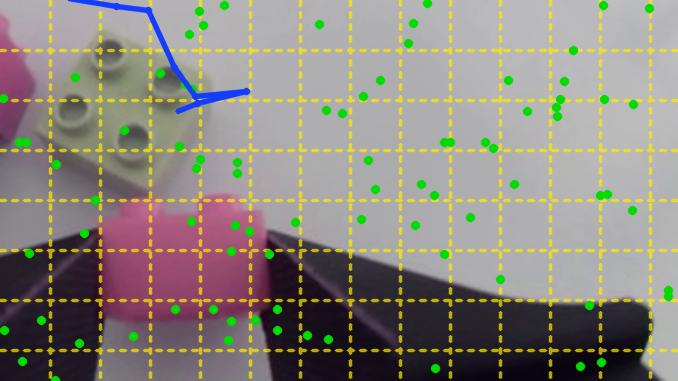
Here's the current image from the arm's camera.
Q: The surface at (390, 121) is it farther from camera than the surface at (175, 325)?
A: Yep
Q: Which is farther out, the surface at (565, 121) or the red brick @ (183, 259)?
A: The surface at (565, 121)
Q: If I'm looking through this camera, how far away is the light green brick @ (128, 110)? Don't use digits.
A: Eleven centimetres
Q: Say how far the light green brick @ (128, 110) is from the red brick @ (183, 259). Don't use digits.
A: Four centimetres
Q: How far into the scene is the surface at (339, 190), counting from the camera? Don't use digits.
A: Fourteen centimetres
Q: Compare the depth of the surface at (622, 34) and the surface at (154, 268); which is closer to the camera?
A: The surface at (154, 268)
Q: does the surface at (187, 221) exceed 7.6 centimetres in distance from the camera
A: Yep
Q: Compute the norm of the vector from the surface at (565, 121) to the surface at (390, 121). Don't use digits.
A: Six centimetres
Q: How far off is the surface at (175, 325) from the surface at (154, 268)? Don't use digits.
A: Three centimetres
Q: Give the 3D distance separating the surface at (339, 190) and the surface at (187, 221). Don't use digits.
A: Five centimetres
